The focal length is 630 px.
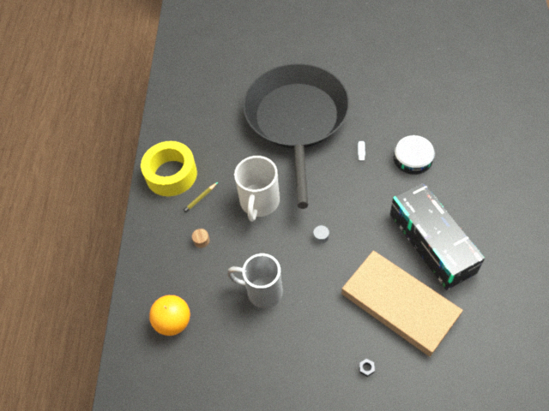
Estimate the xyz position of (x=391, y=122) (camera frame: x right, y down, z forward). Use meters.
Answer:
(0.267, -0.191, 1.445)

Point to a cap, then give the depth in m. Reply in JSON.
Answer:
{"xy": [321, 234], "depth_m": 1.282}

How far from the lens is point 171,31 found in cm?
164.0

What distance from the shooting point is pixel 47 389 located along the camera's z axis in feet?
6.619

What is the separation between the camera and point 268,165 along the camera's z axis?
130.5 centimetres

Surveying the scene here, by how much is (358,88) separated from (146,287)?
678 mm

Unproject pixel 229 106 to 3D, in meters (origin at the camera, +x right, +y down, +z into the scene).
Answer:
(-0.106, -0.234, 1.497)

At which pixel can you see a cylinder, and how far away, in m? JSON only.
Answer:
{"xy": [201, 238], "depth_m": 1.291}

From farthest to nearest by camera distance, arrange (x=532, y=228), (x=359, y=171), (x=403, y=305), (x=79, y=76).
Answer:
(x=79, y=76) > (x=359, y=171) > (x=532, y=228) > (x=403, y=305)

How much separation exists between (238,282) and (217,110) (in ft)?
1.514

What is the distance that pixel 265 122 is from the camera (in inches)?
57.52

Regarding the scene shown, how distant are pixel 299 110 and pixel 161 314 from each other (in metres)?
0.589

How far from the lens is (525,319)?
118.5 centimetres

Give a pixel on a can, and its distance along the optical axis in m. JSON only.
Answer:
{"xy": [413, 155], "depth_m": 1.351}

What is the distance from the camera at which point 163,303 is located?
46.13 inches

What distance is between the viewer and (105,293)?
2180mm

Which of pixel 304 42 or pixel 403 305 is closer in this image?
pixel 403 305

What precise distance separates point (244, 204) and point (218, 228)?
75 millimetres

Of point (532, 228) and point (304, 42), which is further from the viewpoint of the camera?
point (304, 42)

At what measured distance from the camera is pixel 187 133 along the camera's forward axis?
1.463 meters
